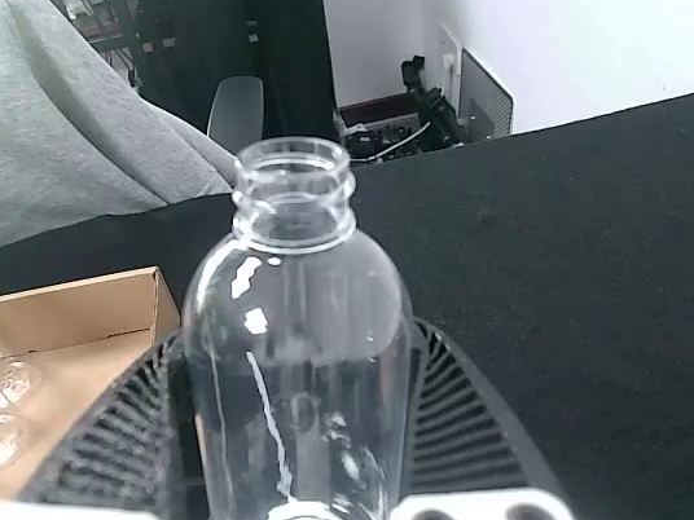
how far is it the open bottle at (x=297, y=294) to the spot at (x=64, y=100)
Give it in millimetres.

The Euclidean distance from the open bottle at (x=297, y=294) to the spot at (x=64, y=100) measures 347 millimeters.

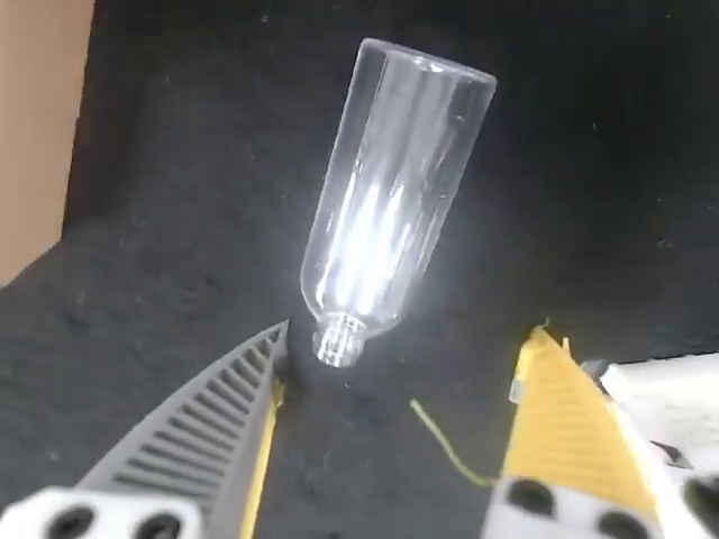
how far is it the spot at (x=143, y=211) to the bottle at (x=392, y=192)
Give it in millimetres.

The Euclidean distance from the spot at (x=143, y=211) to the bottle at (x=392, y=192) measures 106 millimeters.

